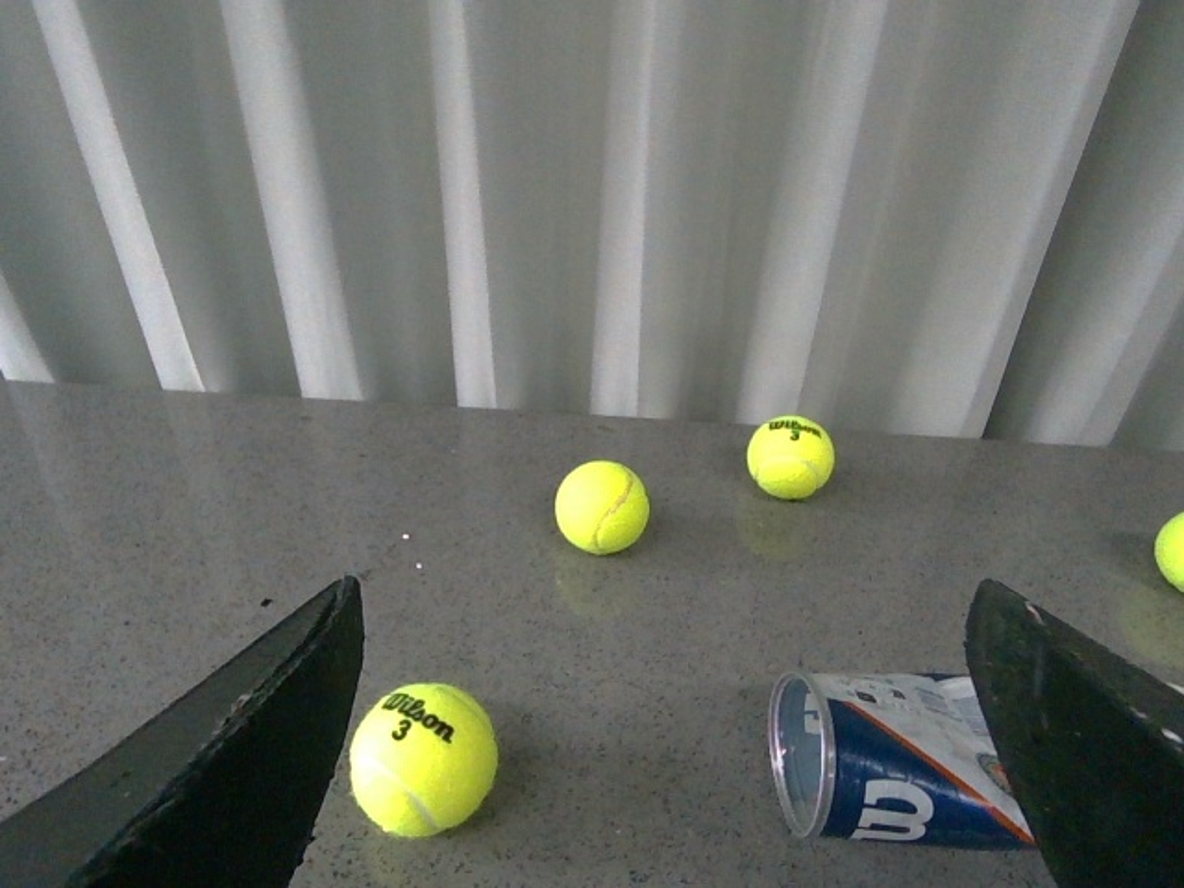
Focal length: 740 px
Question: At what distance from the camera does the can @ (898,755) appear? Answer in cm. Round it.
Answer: 31 centimetres

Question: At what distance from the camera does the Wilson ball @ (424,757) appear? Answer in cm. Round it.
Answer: 32 centimetres

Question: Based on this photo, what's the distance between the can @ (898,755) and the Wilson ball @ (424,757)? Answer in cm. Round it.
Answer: 20 centimetres

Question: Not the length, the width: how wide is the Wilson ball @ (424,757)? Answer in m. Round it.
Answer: 0.07 metres

